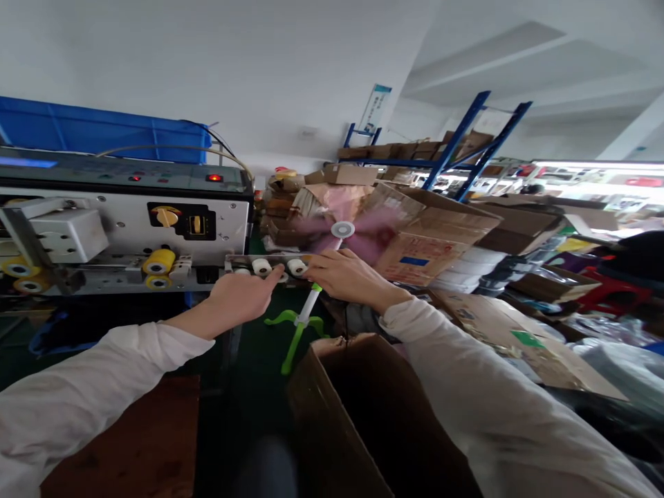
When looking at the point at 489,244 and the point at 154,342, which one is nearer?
the point at 154,342

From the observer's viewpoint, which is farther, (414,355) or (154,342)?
(414,355)

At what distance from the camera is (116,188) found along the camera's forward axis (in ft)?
0.787

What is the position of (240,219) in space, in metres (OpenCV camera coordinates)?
(-0.148, -0.065, 0.333)

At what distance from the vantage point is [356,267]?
0.338 meters

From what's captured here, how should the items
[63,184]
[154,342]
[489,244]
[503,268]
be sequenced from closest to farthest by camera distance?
[154,342], [63,184], [489,244], [503,268]

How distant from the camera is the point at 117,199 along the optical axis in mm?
238

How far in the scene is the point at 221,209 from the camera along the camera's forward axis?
0.312m

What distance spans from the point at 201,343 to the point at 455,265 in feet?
4.474

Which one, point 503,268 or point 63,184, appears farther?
point 503,268

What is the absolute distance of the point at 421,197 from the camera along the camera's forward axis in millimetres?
1430

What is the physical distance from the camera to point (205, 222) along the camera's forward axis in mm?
310

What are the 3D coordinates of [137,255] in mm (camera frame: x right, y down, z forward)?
(-318, 13, 288)

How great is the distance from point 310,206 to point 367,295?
198.8 centimetres

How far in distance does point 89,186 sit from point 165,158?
0.208m

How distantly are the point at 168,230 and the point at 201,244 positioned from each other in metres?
0.061

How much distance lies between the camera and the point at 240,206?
323mm

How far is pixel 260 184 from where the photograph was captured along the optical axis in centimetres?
302.8

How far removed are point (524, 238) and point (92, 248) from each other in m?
1.525

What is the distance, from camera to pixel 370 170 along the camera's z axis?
2258 millimetres

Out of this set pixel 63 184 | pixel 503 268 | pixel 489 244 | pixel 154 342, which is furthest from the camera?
pixel 503 268

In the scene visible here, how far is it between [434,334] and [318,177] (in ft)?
9.766

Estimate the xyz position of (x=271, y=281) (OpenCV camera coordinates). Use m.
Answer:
(-0.091, 0.065, 0.319)
